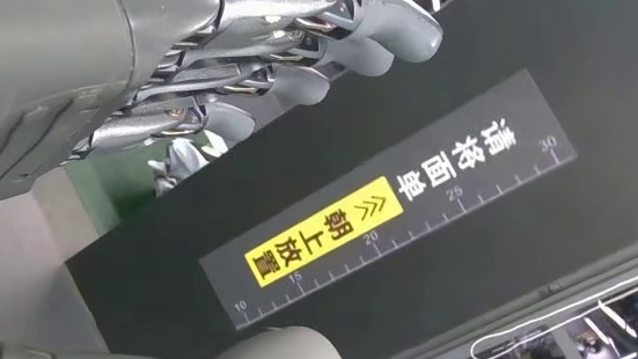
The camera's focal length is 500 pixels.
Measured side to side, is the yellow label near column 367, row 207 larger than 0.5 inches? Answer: Yep.
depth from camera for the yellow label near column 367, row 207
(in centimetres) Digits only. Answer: 27.9
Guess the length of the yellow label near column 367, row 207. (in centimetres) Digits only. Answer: 9.7
